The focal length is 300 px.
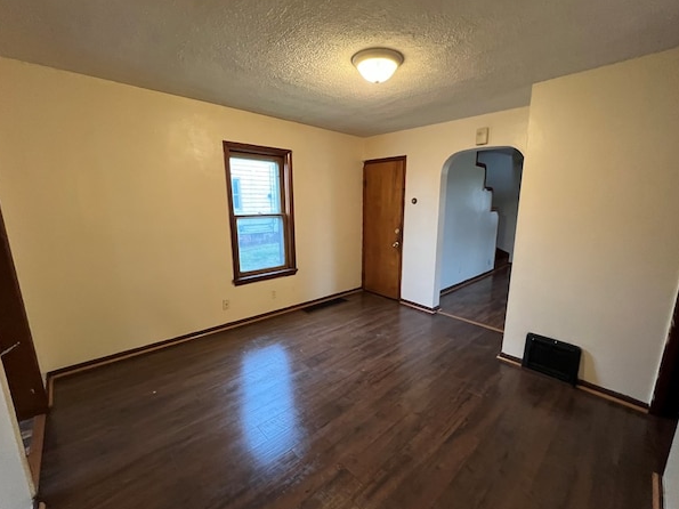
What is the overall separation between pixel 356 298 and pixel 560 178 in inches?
117

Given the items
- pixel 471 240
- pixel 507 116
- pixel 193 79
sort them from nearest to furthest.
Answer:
pixel 193 79, pixel 507 116, pixel 471 240

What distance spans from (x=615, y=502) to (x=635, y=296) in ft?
4.37

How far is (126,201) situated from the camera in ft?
8.86

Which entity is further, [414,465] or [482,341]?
[482,341]

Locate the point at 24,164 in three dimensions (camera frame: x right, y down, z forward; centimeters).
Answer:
(-229, -65, 228)

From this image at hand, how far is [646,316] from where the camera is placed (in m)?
2.01

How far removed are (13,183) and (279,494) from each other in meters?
2.78

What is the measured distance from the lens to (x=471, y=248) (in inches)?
205

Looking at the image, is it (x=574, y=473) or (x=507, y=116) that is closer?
(x=574, y=473)

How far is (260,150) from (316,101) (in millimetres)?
947

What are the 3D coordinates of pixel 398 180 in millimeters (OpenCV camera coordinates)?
(819, -1004, 4101)

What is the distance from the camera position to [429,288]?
393 cm

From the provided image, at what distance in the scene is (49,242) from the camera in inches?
95.3

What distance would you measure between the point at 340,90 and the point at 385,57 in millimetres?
764

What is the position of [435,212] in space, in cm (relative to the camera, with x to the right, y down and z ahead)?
(121, -52, 373)

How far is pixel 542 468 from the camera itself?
5.30ft

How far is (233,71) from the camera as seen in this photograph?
2.26 meters

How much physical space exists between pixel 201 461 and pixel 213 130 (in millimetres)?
2837

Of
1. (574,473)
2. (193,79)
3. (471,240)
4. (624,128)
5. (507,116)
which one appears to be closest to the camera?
(574,473)

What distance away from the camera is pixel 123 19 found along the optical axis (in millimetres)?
1639

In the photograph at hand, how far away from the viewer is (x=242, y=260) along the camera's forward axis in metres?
3.60

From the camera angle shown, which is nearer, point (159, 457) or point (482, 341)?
point (159, 457)
